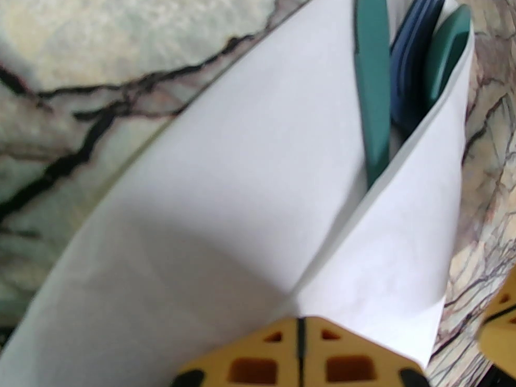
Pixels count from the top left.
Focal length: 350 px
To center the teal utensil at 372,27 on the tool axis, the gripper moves 1.1 inches to the right and 2.9 inches up.
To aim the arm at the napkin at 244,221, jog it 0.3 inches to the left and 1.3 inches up.
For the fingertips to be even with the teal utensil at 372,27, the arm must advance 1.7 inches.
